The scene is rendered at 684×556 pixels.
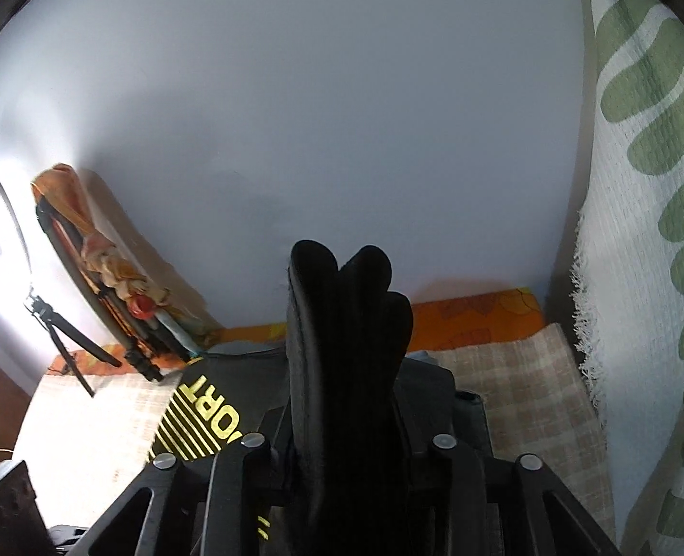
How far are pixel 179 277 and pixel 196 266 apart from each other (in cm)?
3.5

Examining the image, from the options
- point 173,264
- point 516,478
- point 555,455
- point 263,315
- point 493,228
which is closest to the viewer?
point 516,478

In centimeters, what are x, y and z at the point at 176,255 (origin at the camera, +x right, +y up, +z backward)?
(-19.6, 3.1, -31.4)

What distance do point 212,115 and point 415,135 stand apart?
0.573 feet

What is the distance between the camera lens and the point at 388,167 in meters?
0.24

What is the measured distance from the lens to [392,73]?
19.2 centimetres

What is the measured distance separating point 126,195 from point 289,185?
19.1 cm

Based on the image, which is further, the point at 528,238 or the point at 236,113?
the point at 528,238

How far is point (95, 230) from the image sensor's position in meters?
0.23

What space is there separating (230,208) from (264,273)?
0.09 meters

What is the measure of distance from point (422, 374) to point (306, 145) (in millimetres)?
201

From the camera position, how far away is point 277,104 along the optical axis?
0.21 meters

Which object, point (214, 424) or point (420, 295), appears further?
point (420, 295)

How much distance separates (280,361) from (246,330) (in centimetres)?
19.5

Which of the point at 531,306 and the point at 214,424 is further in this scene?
the point at 531,306

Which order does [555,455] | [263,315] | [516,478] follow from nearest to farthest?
[516,478], [555,455], [263,315]

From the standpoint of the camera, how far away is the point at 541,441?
7.08 inches

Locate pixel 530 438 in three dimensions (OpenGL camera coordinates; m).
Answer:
(0.161, -0.131, -0.186)

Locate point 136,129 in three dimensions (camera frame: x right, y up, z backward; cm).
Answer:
(-19.8, 15.1, -21.2)

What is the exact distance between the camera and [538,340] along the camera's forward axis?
255mm

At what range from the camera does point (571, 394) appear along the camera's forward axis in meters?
0.20

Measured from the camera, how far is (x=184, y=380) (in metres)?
0.21

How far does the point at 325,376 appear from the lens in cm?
7.9
